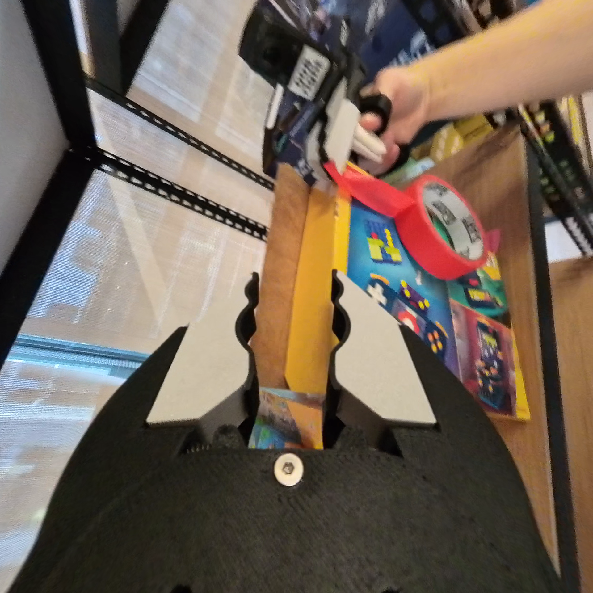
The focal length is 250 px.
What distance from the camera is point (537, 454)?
0.811ft

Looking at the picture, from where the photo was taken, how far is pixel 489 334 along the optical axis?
253 millimetres

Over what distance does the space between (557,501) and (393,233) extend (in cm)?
30.0

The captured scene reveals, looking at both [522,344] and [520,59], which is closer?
[520,59]

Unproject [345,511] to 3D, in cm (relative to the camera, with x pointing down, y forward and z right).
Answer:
(3.9, 4.5, 0.9)

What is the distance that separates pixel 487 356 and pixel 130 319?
0.665m

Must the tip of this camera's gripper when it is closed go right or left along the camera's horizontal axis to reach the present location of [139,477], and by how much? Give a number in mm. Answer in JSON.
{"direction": "left", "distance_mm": 32}

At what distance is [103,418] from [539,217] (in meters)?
0.484

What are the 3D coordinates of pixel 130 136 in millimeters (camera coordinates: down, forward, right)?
(-397, 617, -413)

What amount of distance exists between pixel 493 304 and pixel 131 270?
27.25 inches

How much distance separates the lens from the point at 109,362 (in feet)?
1.804

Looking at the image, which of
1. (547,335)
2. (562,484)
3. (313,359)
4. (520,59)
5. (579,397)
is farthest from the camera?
(579,397)

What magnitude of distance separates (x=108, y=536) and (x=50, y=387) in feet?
2.145

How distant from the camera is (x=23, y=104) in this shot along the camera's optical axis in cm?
37.3

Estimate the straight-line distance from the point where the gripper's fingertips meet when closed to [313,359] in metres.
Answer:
0.057

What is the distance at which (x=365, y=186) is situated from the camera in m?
0.196

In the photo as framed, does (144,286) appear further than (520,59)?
Yes

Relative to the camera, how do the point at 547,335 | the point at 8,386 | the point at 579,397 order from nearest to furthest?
the point at 547,335
the point at 8,386
the point at 579,397

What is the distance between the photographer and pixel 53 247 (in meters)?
0.515

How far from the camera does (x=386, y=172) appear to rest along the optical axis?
0.942ft

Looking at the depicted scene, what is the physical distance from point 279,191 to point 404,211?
106 mm

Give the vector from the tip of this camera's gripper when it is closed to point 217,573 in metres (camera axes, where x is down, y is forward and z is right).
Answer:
(0.057, -0.114, -0.012)

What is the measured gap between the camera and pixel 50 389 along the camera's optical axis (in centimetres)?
49.1

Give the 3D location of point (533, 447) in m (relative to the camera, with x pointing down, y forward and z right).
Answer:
(0.152, 0.251, 0.239)

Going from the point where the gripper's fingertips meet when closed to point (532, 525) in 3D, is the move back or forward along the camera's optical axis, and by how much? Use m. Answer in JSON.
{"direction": "back", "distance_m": 0.107}

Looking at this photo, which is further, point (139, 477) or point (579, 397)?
point (579, 397)

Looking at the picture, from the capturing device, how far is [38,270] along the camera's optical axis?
497 mm
